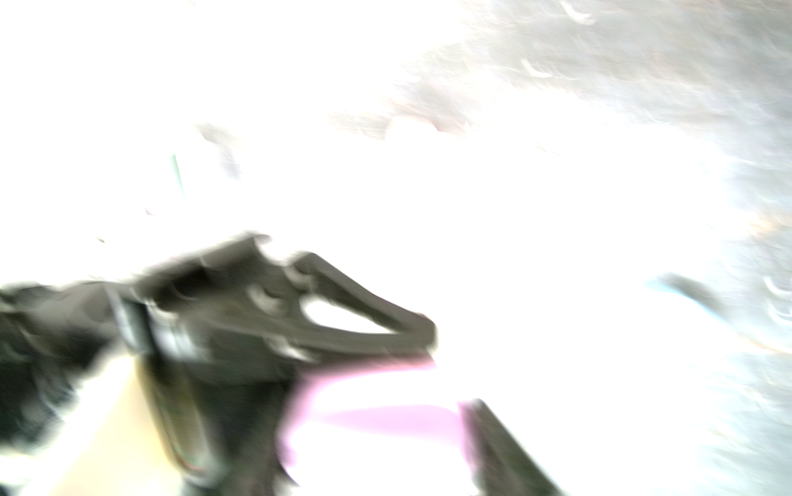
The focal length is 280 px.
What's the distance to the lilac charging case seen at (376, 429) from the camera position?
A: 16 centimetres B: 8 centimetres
B: 8 centimetres
